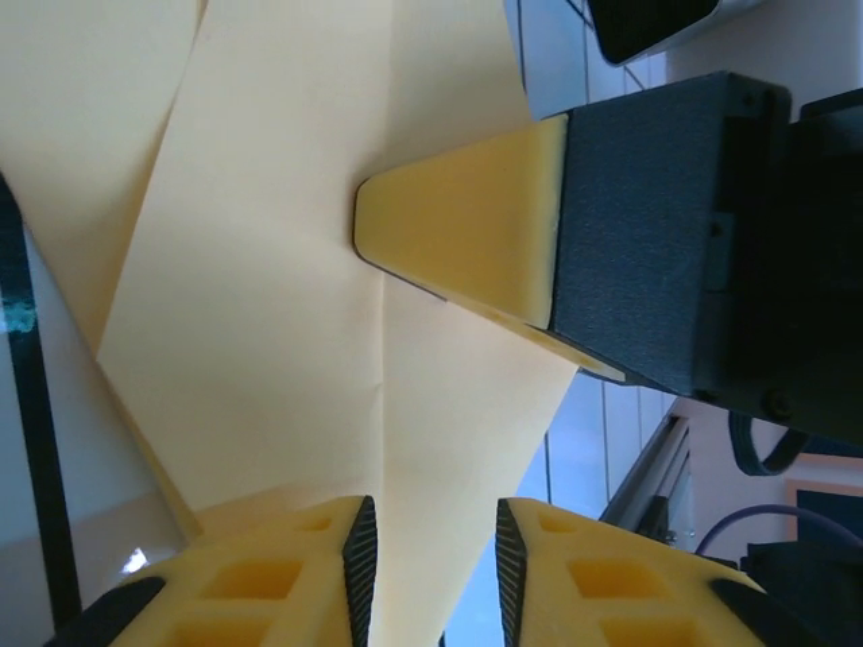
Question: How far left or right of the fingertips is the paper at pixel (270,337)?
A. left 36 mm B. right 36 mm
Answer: A.

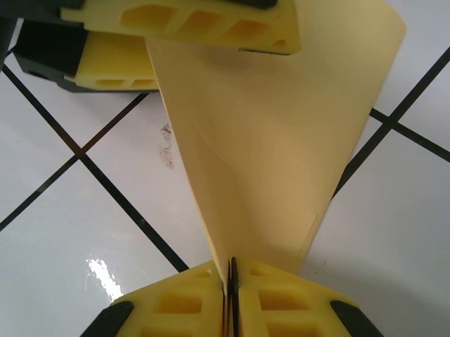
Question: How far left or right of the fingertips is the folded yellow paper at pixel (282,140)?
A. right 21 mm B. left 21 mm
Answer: A.

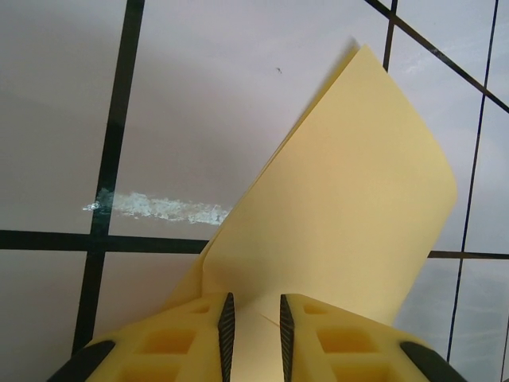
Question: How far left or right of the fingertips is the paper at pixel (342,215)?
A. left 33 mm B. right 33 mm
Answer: B.

